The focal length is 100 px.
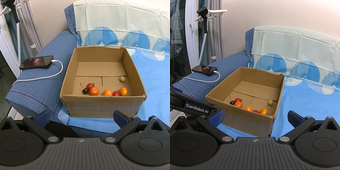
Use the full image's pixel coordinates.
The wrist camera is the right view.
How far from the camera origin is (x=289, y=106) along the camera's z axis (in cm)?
50.2

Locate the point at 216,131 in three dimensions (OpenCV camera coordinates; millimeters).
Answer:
(-29, 35, 64)

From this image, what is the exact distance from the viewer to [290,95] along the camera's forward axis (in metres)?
0.580

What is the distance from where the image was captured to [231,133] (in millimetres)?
356

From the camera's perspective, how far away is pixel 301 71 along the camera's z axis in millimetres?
728

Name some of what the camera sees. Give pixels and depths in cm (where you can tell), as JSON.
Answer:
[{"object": "dark cherry", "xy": [232, 102]}, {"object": "black phone", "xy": [204, 69], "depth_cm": 48.4}, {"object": "open cardboard box", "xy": [251, 123], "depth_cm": 32.4}, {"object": "garment steamer", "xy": [203, 19], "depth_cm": 65.7}, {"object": "small yellow-green fruit", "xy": [270, 102], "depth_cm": 47.8}]

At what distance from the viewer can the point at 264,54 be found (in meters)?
0.795

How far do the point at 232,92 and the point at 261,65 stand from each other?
392 mm

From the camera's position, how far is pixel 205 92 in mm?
415

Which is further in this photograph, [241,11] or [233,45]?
[233,45]

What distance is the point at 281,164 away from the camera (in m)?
0.034

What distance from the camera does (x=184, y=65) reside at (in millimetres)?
1308

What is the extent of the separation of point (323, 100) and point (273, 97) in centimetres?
35.9

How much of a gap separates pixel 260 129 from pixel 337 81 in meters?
0.771

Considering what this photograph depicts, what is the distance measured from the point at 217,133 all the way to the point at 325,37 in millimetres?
885

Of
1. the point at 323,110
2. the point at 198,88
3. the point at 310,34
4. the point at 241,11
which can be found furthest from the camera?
the point at 241,11

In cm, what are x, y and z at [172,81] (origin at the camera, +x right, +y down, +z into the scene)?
(-198.5, -10.7, 173.9)

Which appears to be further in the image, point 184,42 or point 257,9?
point 184,42
